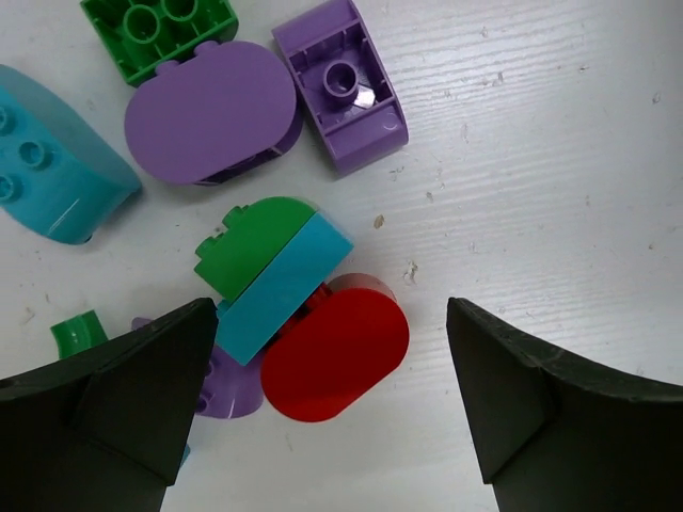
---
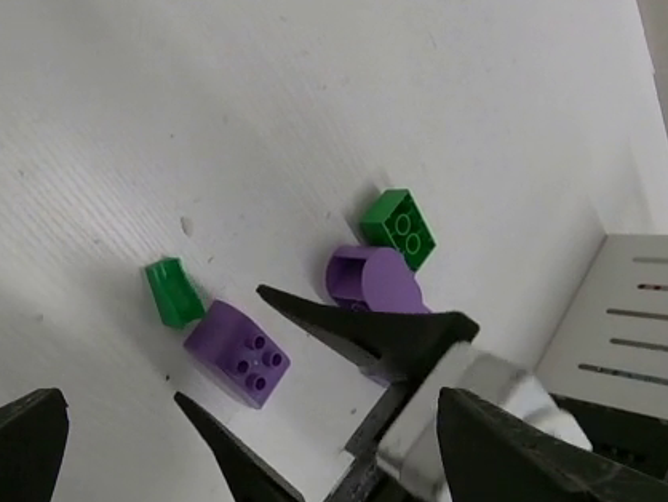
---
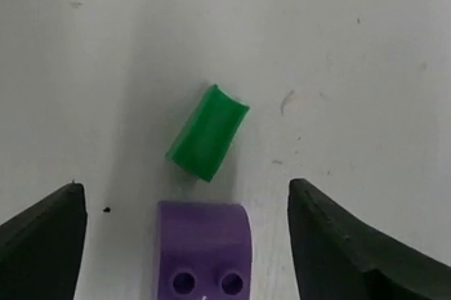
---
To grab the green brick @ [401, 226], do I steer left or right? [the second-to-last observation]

right

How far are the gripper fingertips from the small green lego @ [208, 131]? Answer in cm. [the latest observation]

3.3

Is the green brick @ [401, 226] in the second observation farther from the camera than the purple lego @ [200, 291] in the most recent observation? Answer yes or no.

yes

